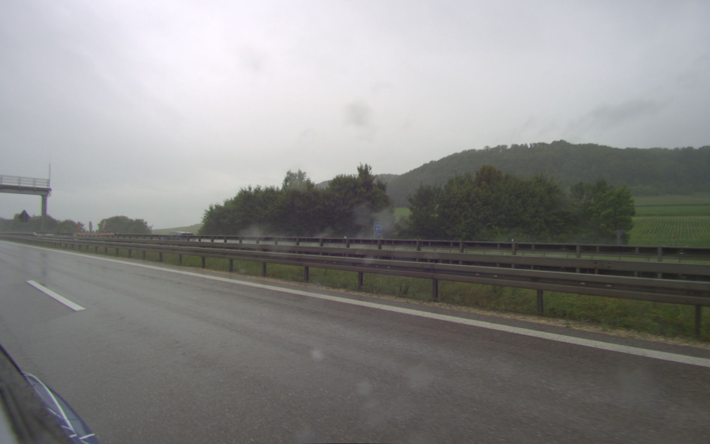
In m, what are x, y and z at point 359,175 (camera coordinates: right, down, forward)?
(1.76, -7.85, 65.31)

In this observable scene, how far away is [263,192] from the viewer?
67230mm

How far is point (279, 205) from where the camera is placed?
6420 centimetres

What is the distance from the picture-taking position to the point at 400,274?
774 centimetres

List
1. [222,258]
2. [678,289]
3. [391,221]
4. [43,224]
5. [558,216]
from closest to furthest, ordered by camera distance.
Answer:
[678,289] → [222,258] → [43,224] → [558,216] → [391,221]

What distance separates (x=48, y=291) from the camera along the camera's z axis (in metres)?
8.94

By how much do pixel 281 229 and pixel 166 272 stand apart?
5326 cm

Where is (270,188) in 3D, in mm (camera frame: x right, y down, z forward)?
(-14255, -5653, 66545)

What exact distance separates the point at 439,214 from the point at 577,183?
19.6 metres

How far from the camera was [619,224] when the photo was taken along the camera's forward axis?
1845 inches

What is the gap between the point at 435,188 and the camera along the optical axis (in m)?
53.4

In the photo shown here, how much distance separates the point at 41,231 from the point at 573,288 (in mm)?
52675

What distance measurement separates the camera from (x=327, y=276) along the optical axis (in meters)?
10.6

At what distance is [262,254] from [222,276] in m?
2.15

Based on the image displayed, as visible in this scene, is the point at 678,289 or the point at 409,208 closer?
the point at 678,289

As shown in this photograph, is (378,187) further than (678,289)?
Yes

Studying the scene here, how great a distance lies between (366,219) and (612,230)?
32.3 m

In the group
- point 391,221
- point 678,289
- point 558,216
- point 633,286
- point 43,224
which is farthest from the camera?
point 391,221

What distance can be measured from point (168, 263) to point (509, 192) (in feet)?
153

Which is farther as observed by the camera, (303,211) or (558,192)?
(303,211)

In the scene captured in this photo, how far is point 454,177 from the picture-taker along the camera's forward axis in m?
58.3

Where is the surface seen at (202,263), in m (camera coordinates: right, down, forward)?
(-6.06, 1.72, 15.27)

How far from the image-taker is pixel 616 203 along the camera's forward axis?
1882 inches
